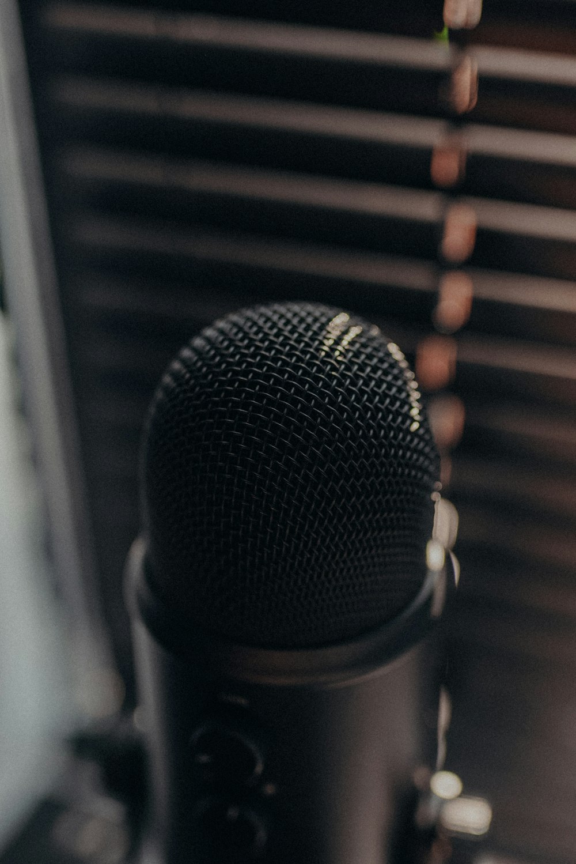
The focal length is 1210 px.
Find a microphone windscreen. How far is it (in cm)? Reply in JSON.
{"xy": [287, 479], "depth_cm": 31.9}
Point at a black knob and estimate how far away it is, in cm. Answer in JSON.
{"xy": [226, 755], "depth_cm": 34.2}
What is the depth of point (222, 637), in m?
0.34
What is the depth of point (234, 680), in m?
0.33
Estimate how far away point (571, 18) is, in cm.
43.0
